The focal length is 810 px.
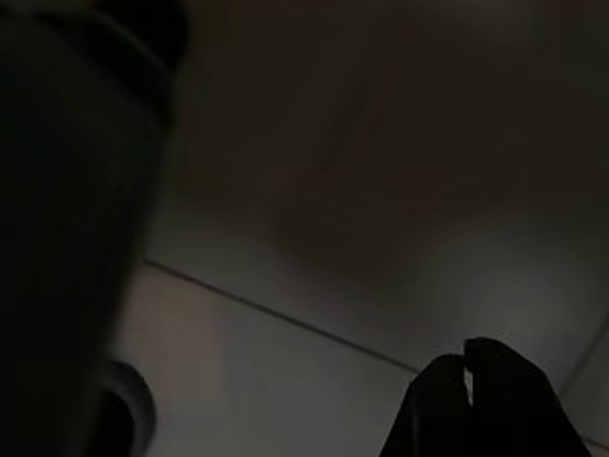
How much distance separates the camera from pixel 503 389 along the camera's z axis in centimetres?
8.7

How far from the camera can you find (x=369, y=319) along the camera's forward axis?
0.65m

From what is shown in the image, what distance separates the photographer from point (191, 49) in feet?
1.86

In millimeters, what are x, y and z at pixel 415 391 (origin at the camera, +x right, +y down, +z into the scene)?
(15, 22, 108)

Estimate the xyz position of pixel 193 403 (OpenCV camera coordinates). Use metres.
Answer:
(-0.087, 0.138, 0.651)

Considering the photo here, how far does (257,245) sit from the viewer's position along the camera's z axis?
61.7cm

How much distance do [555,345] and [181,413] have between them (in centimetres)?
32.0

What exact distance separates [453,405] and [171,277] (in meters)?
0.54

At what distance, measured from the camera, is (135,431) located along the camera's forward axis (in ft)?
2.06

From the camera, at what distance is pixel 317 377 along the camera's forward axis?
66.0 centimetres

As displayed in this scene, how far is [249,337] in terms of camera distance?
641 mm

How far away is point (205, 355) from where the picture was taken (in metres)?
0.64

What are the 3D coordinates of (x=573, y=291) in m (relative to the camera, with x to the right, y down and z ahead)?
(0.230, 0.053, 0.671)

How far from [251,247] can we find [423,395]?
1.694 feet

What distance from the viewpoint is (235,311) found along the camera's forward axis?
24.86 inches
